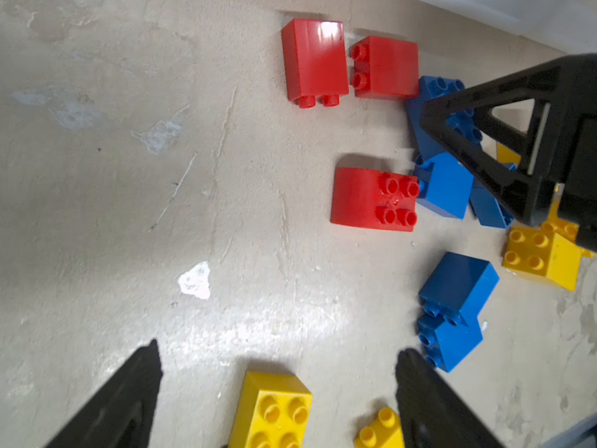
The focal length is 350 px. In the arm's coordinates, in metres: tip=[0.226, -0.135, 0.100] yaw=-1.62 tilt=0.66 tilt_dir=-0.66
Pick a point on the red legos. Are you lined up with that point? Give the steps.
Red legos: at (316, 61)
Spot straight below the gripper: (203, 291)
Error right in the image ~ 0.054 m
Error up in the image ~ 0.114 m
Image right, in the arm's axes = (cos(yaw), sin(yaw)) = (cos(-1.62), sin(-1.62)) = (-0.049, -0.999)
Image up, in the arm's axes = (-sin(yaw), cos(yaw)) = (0.999, -0.049)
Move = error right * image right + error up * image up = 0.054 * (-0.049, -0.999) + 0.114 * (0.999, -0.049) = (0.111, -0.060) m
Goal = tip + move = (0.226, -0.135) + (0.111, -0.060) = (0.337, -0.195) m
Distance to move = sqrt(0.111**2 + (-0.060)**2) = 0.126 m
Lined up (within 0.02 m)? 0.126 >= 0.02, so no
